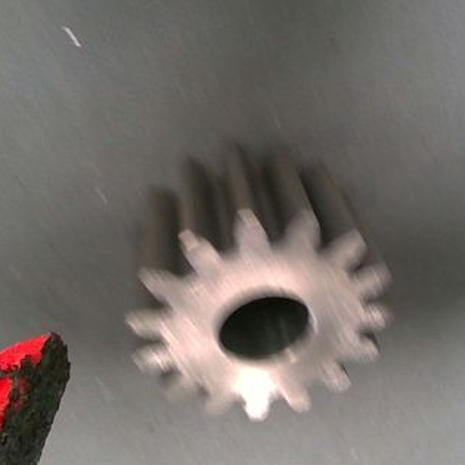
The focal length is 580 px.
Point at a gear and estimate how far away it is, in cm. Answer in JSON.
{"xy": [306, 295], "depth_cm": 8.6}
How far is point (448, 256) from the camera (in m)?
0.121
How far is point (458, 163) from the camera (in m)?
0.109
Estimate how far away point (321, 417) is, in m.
0.144
